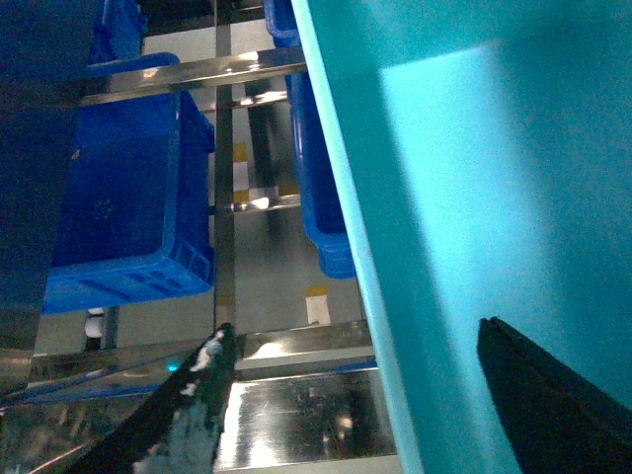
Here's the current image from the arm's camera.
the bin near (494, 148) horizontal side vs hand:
Right.
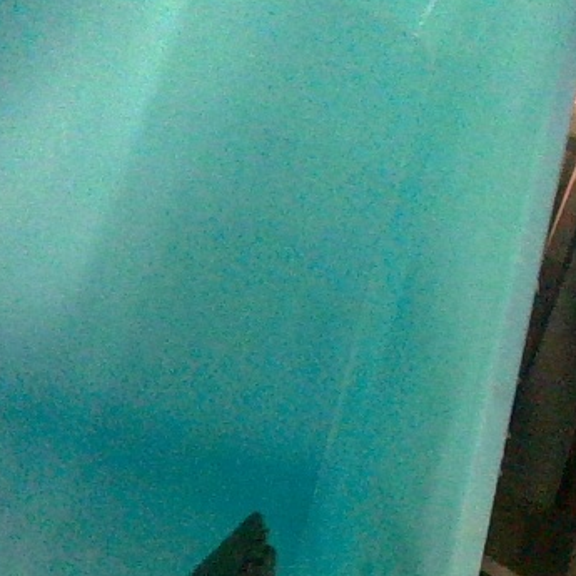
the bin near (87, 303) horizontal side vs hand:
Left.
